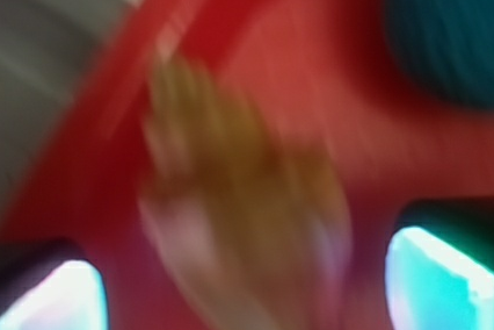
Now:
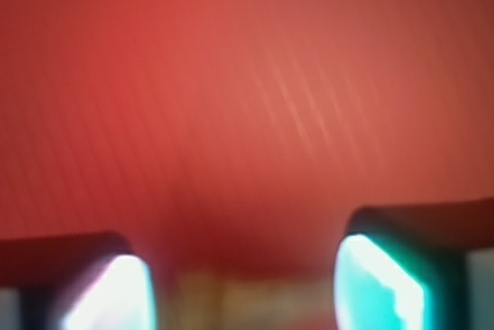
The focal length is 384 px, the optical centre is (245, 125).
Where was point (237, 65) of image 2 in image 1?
out of view
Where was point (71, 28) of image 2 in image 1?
out of view
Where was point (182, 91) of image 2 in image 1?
out of view
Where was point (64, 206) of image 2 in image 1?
out of view
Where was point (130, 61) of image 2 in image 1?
out of view
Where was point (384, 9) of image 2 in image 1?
out of view
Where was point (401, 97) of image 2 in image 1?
out of view
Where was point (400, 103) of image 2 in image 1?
out of view
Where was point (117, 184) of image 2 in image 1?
out of view
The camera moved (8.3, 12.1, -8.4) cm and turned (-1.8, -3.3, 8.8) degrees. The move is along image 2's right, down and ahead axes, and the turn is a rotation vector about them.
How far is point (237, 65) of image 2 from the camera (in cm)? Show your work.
Match in image 1: out of view, so can't triangulate
Depth ≈ 15.7 cm
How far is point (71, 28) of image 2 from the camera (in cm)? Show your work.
Match in image 1: out of view, so can't triangulate
Depth ≈ 16.0 cm
